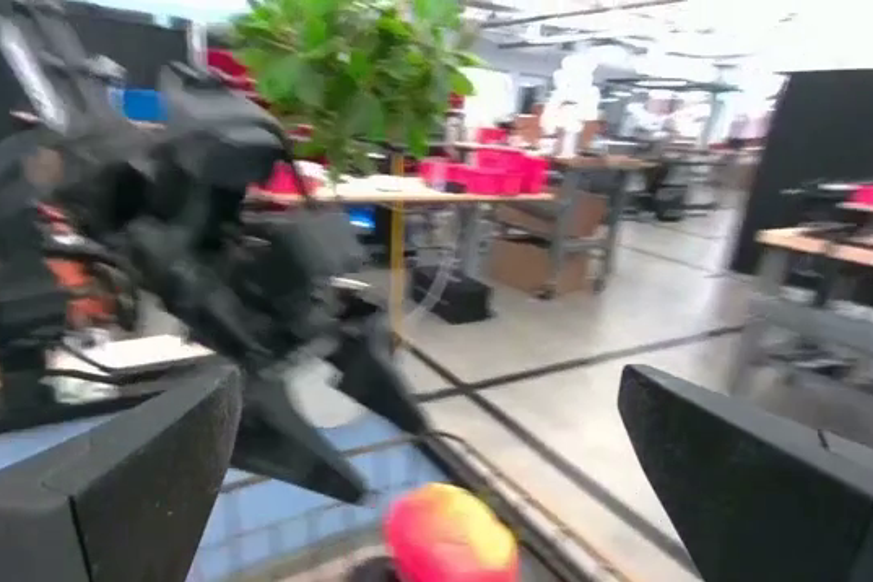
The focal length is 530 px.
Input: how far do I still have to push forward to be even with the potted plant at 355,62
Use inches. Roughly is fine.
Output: 15 inches.
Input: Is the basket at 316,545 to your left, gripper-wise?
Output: Yes.
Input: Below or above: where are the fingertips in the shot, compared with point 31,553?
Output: The fingertips appear above point 31,553 in the shot.
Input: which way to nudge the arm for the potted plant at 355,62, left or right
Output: Left.
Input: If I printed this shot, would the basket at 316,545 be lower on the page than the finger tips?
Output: Yes.
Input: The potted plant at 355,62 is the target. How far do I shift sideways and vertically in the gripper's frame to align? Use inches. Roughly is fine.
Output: Left: 1 inch and up: 3 inches.
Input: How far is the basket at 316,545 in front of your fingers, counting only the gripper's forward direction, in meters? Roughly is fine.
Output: 0.22 meters.
